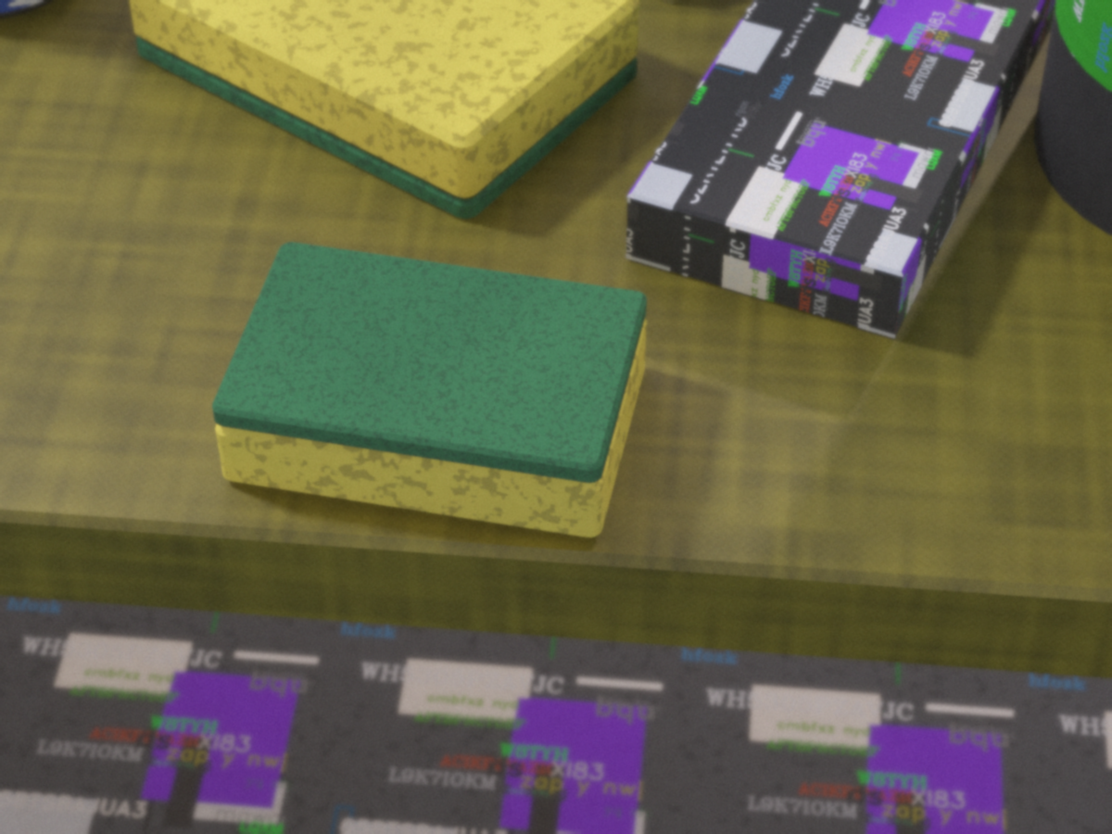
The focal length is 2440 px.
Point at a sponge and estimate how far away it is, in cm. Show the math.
Pixel: (434, 388)
Opposite edges: (233, 354), (631, 417)
Apparent size = √((631 − 233)² + (417 − 354)²) = 403 px
Physical size ≈ 8.8 cm
Distance from the camera = focal length × physical size / apparent size = 2440 × 8.8 / 403 = 53.3 cm
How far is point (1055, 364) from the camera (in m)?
0.56
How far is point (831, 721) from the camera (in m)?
1.38
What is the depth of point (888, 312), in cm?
56.3
